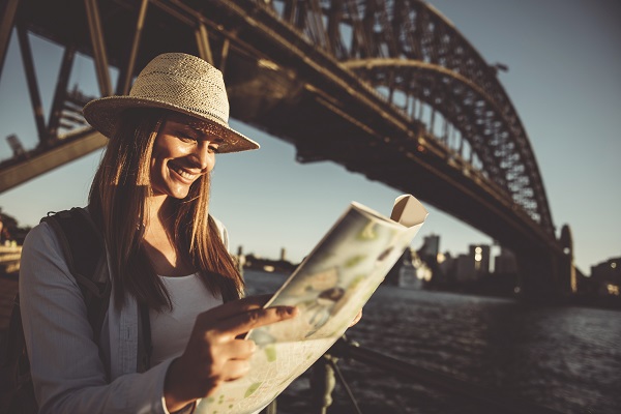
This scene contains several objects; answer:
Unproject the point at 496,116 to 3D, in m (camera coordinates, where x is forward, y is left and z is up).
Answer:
(41.81, -20.22, 9.86)

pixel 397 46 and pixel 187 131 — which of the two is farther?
pixel 397 46

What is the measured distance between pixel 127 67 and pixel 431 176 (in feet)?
71.9

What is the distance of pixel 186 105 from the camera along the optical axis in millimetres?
1288

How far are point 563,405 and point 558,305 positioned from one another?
50.3m

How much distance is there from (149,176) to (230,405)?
0.86 meters

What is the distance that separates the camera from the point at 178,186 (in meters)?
1.46

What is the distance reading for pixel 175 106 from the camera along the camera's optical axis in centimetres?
126

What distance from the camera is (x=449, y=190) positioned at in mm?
28562

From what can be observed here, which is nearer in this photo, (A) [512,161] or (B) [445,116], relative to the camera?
(B) [445,116]

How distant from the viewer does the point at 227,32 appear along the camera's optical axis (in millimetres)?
8719

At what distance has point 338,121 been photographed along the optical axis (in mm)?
17062

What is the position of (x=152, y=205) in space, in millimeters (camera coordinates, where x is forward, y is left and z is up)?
(1528, 628, 6)

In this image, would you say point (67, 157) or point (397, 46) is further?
point (397, 46)

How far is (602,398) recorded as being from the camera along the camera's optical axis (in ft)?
45.4

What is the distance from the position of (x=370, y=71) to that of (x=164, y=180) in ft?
64.8

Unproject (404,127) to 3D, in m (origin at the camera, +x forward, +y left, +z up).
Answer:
(17.67, -4.31, 3.64)

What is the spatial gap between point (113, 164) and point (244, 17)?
8636 mm

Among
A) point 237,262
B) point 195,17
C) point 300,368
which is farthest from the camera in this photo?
point 195,17

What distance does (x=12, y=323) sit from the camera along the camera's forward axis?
1.13 m

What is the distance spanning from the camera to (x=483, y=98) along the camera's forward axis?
37.4 metres

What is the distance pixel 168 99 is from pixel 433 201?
111 feet

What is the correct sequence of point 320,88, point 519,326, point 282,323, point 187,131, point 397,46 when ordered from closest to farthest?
1. point 282,323
2. point 187,131
3. point 320,88
4. point 397,46
5. point 519,326
